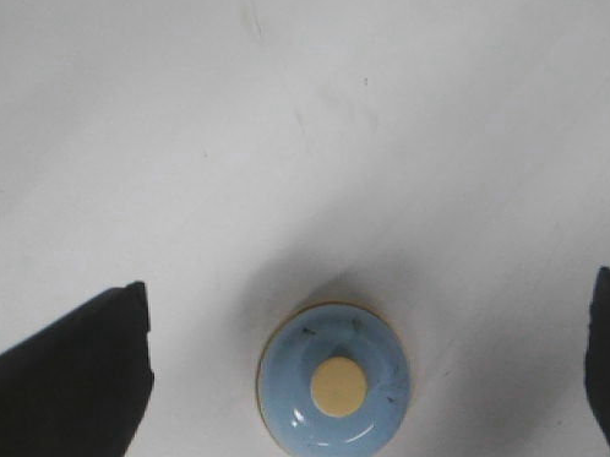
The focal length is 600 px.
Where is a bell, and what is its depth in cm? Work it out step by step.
Position in the image: (336, 382)
Endpoints: (257, 384), (409, 384)
Span in pixels = 409 - 257 = 152 px
True span: about 5.8 cm
Depth = focal length * true span / span in pixels = 600 * 5.8 / 152 = 22.9 cm
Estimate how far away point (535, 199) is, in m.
0.280
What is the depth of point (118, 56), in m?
0.278
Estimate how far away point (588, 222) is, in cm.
28.0
